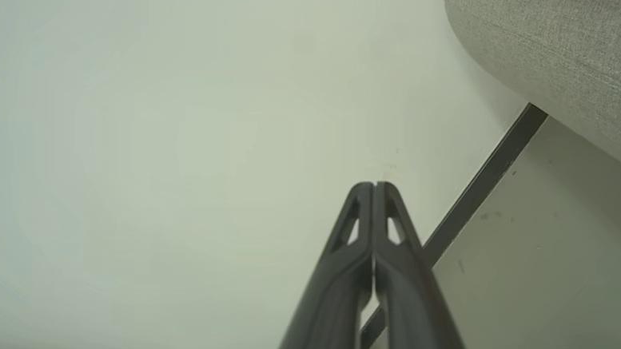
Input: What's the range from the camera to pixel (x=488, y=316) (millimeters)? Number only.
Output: 634
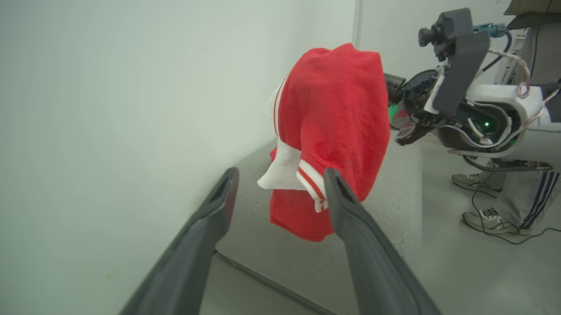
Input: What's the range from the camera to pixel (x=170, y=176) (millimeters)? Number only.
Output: 569
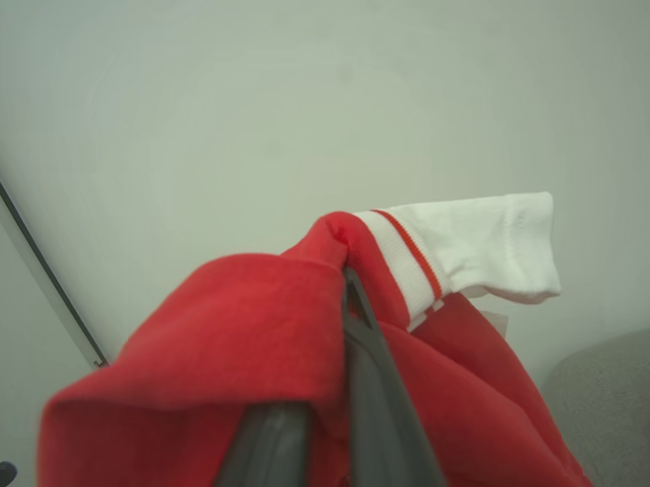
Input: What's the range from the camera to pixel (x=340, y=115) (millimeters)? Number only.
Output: 498
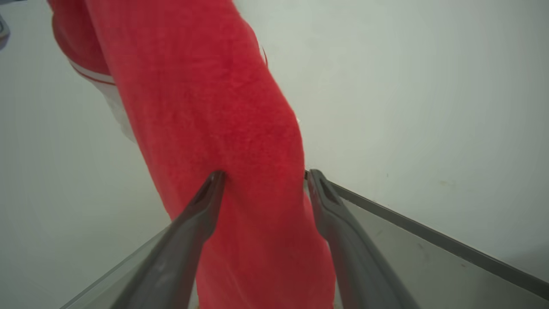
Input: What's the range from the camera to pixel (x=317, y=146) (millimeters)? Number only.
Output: 778
